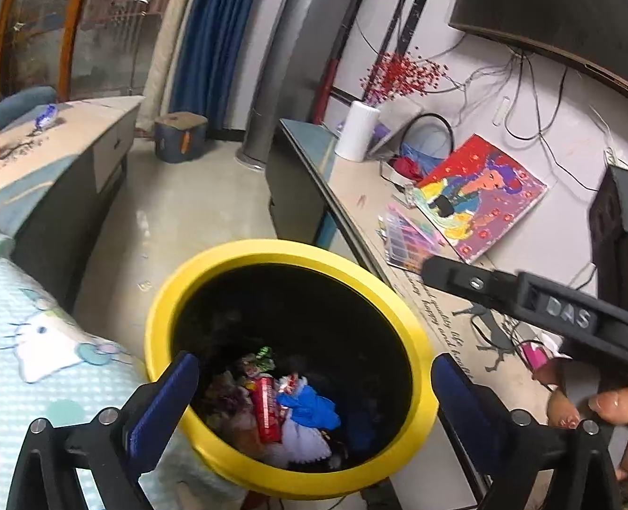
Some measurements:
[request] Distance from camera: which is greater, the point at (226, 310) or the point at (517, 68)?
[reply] point at (517, 68)
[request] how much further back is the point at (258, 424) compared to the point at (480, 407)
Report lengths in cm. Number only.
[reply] 26.5
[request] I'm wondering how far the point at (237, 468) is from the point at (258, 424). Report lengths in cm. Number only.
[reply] 22.3
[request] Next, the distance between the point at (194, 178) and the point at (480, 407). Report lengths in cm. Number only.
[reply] 157.6
